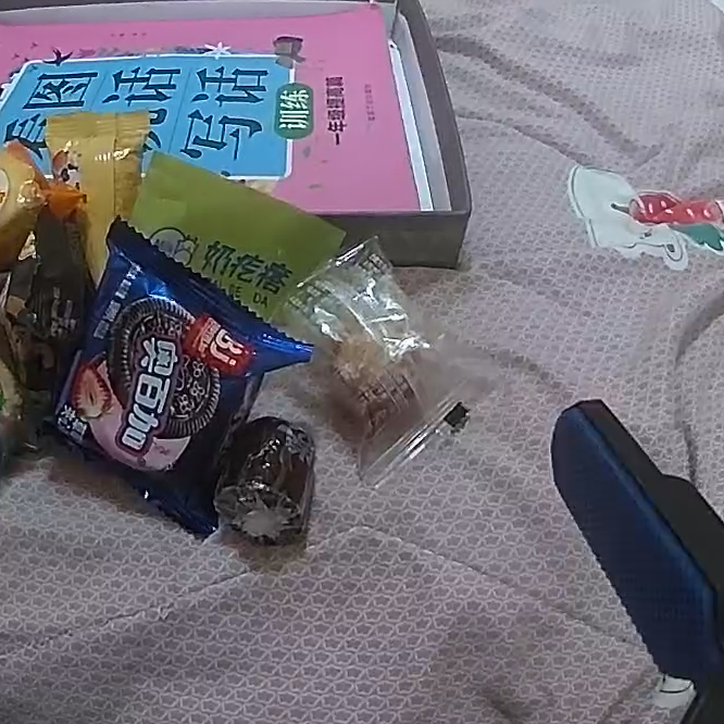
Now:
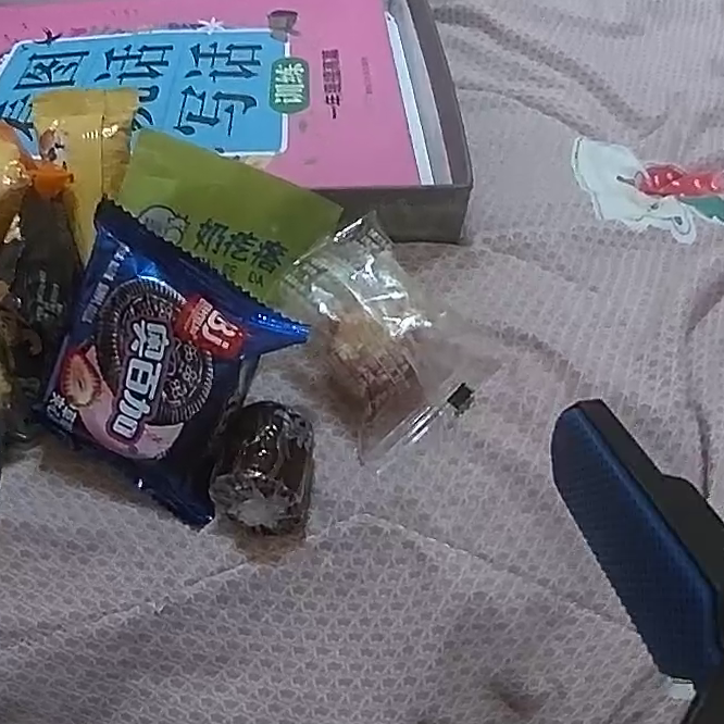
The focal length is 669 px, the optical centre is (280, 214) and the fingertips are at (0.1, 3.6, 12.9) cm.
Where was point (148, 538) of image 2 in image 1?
[154, 547]
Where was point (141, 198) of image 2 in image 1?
[152, 219]
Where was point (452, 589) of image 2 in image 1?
[447, 599]
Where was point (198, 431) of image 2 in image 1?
[204, 444]
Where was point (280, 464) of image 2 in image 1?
[283, 477]
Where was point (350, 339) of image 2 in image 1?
[352, 359]
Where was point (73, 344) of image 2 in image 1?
[85, 358]
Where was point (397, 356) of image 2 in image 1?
[396, 375]
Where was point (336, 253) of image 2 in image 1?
[339, 276]
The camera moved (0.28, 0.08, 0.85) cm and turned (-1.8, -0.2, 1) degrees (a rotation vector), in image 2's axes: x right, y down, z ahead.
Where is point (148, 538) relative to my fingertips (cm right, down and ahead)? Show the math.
In image 1: (154, 547)
Lens distortion: too large to triangulate
Depth ≈ 17.4 cm
Right of the camera ≈ -3.8 cm
Down from the camera ≈ 9.3 cm
From the fingertips = (right, down, depth) - fingertips = (-3.8, 9.3, 17.4) - (0.1, 3.6, 12.9) = (-3.9, 5.7, 4.5) cm
Would the fingertips close on that exact spot? no
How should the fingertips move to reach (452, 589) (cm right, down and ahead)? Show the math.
In image 1: (447, 599)
Lens distortion: too large to triangulate
Depth ≈ 15.7 cm
Right of the camera ≈ 4.7 cm
Down from the camera ≈ 10.2 cm
From the fingertips = (right, down, depth) - fingertips = (4.7, 10.2, 15.7) - (0.1, 3.6, 12.9) = (4.6, 6.6, 2.8) cm
Would the fingertips close on that exact spot? no
